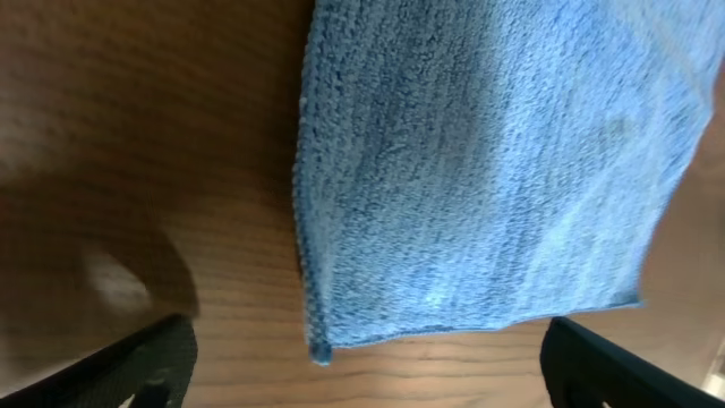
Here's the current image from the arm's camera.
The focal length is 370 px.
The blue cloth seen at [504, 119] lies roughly eleven centimetres from the fingertips.
